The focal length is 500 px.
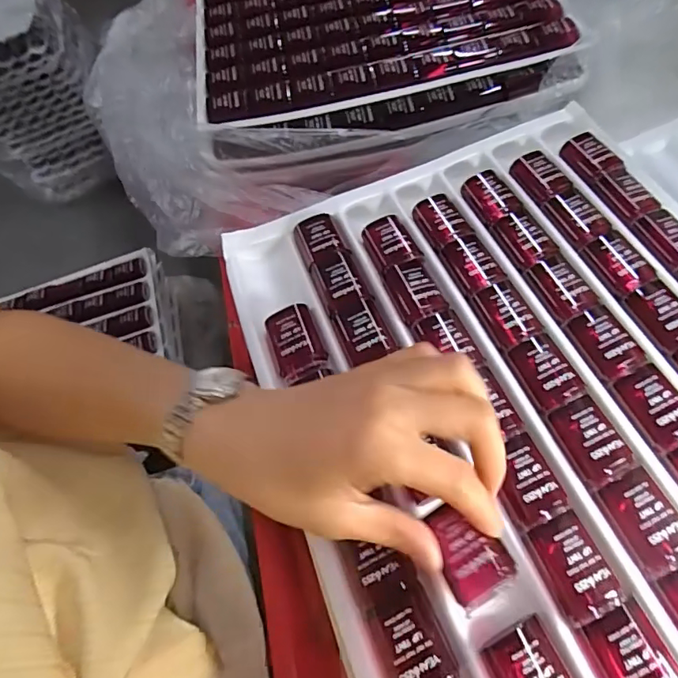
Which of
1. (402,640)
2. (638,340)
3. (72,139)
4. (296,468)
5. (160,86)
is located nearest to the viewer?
(296,468)

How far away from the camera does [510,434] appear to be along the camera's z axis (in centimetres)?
26.7

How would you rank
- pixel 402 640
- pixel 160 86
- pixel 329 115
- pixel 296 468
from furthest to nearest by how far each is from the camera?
1. pixel 160 86
2. pixel 329 115
3. pixel 402 640
4. pixel 296 468

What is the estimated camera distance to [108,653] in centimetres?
26.8

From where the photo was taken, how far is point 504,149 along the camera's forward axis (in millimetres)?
371

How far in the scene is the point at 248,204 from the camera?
1.514 feet

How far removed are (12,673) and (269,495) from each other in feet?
0.37

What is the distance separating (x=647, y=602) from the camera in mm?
229

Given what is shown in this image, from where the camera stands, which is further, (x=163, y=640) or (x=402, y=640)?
(x=163, y=640)

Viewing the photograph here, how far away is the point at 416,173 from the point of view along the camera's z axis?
0.37 m

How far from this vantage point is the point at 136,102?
554 millimetres

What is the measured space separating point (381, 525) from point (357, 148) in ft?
1.23

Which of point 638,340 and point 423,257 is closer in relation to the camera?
point 638,340

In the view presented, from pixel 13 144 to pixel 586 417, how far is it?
5.838ft

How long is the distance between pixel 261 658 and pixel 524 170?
378 mm

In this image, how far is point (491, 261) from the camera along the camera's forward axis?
31.3 cm

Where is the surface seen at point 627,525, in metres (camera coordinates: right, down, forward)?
(0.141, 0.089, 0.239)

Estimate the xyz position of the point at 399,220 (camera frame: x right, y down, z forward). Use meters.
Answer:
(0.045, -0.088, 0.351)

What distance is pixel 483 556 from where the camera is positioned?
0.22 metres

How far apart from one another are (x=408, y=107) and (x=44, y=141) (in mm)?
1496

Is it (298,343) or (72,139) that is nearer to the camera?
(298,343)

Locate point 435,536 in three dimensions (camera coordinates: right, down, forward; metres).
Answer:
(0.045, 0.087, 0.233)

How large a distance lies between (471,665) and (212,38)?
1.981ft
